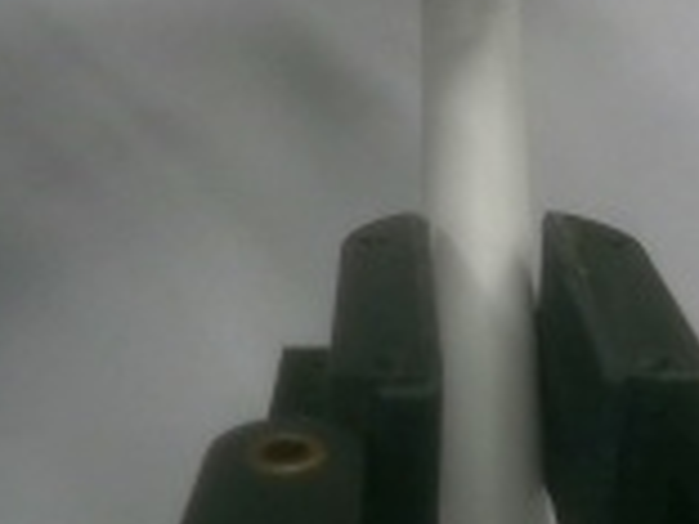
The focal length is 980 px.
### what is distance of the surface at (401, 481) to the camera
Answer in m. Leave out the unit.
0.072

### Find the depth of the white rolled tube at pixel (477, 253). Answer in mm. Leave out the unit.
92

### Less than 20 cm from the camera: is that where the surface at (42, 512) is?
Yes

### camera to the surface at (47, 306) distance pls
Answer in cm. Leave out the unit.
16.9

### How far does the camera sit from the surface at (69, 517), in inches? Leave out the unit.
5.7

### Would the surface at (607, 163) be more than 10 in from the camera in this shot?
No

